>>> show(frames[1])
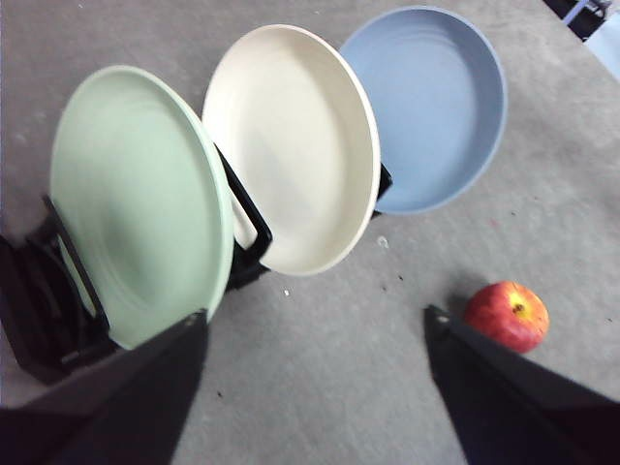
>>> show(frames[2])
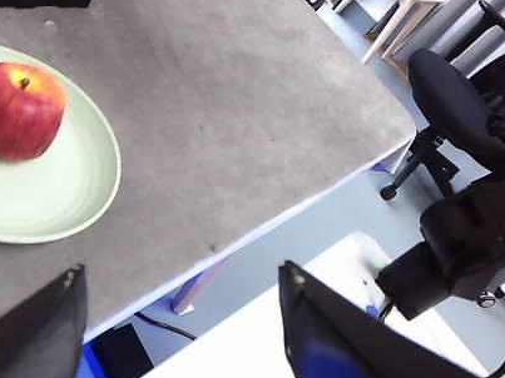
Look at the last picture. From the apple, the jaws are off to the right as seen in the photo.
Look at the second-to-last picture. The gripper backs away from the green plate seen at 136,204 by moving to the right.
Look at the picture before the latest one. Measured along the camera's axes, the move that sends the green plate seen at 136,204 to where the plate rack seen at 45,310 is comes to 7 centimetres to the left, 8 centimetres down and 0 centimetres back.
